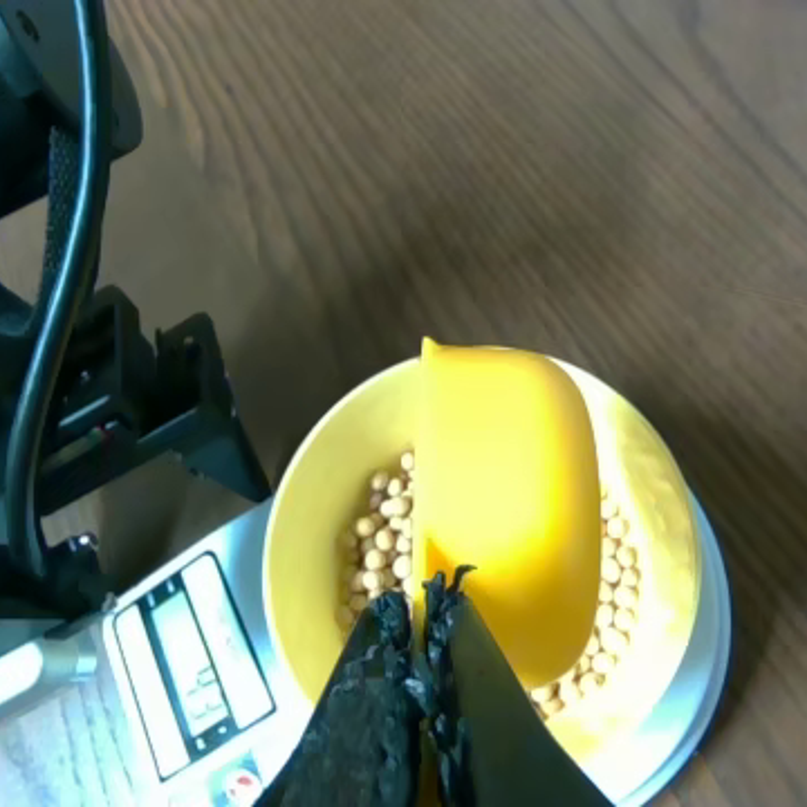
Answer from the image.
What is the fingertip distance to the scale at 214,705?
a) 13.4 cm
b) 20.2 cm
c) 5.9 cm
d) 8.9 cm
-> b) 20.2 cm
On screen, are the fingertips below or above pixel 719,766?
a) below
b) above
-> b) above
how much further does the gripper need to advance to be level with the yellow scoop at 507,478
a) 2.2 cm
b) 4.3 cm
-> a) 2.2 cm
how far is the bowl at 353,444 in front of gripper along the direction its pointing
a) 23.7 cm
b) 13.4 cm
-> b) 13.4 cm
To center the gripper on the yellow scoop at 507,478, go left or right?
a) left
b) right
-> b) right
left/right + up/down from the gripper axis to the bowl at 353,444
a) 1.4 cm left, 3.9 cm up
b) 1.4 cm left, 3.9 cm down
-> b) 1.4 cm left, 3.9 cm down
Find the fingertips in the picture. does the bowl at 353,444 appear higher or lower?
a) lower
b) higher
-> b) higher
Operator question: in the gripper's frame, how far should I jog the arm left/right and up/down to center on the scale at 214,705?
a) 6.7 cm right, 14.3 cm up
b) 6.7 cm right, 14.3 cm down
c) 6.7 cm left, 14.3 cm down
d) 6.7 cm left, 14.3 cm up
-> c) 6.7 cm left, 14.3 cm down
